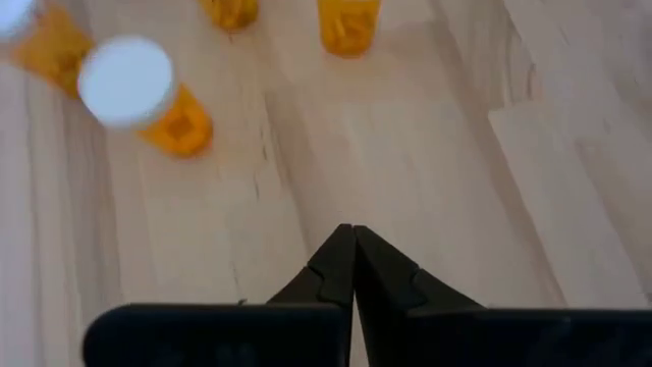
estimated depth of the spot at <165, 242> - 8 inches
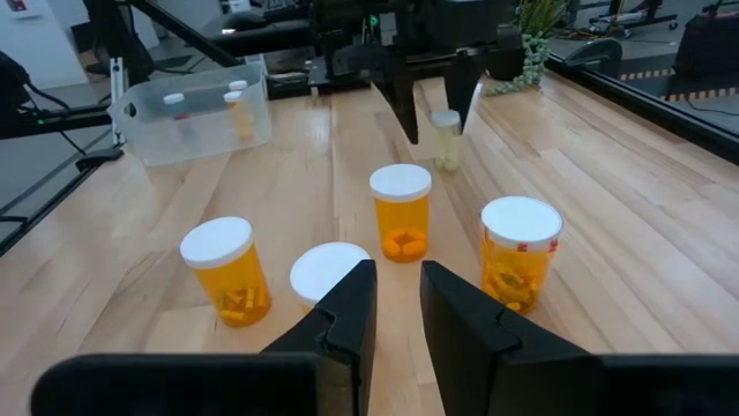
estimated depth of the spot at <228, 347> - 10 inches
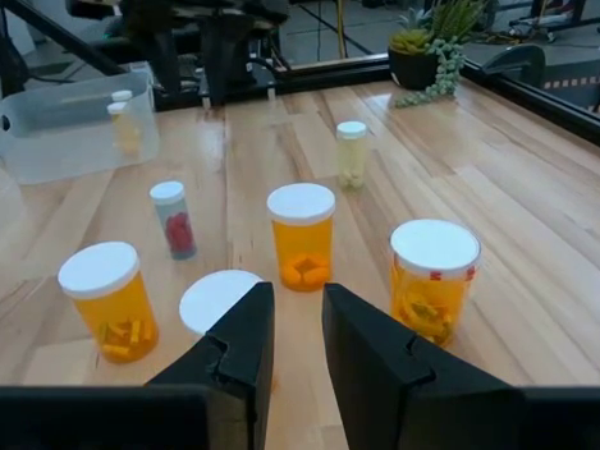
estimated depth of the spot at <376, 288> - 12 inches
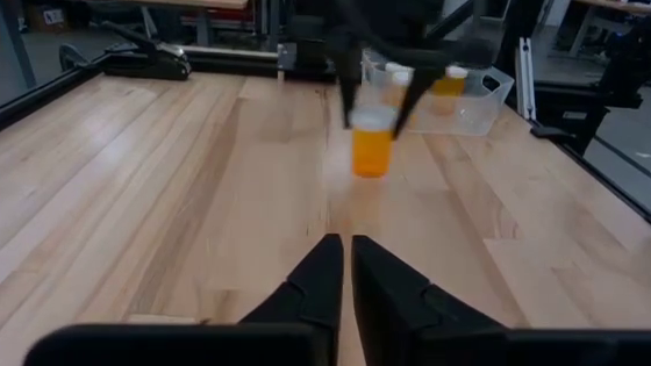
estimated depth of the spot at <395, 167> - 18 inches
